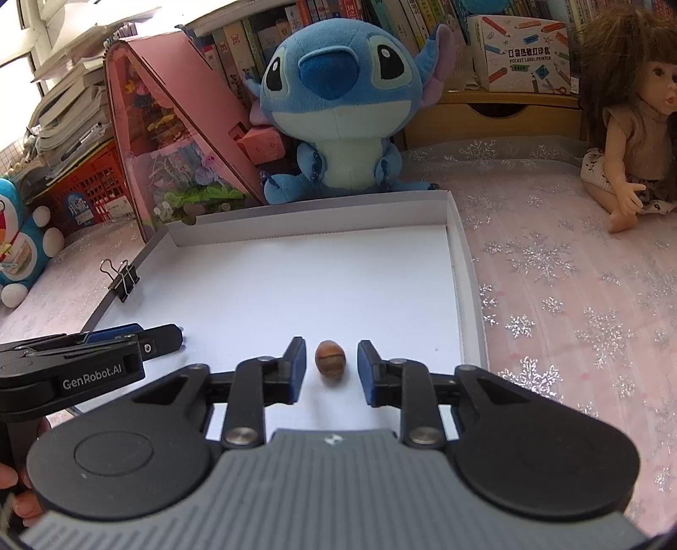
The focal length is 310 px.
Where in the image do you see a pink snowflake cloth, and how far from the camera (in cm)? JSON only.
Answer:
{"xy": [571, 275], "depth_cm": 18.7}

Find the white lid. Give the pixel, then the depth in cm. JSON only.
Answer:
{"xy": [296, 275], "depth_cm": 25.1}

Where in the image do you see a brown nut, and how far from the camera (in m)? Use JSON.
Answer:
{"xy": [330, 358], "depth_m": 0.172}

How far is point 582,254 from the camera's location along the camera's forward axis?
0.650 ft

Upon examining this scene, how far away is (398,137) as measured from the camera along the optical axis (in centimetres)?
33.7

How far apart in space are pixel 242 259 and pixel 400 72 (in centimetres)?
21.8

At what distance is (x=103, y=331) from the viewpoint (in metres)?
0.176

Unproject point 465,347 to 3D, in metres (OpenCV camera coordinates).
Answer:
(0.075, 0.045, 0.167)

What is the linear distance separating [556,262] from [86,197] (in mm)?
665

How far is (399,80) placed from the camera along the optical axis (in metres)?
0.222

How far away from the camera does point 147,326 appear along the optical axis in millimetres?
242

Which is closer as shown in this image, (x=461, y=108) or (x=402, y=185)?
(x=402, y=185)

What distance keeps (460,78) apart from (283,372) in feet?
1.184

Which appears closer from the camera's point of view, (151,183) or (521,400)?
(521,400)

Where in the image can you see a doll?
[635,127]

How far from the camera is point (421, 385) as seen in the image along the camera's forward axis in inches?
3.11

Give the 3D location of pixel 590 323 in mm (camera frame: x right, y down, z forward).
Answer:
(170, 35, 156)

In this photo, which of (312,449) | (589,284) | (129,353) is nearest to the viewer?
(312,449)

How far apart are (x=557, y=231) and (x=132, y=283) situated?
0.401 m

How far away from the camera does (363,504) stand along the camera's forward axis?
0.039 m

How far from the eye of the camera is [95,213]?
17.52 inches
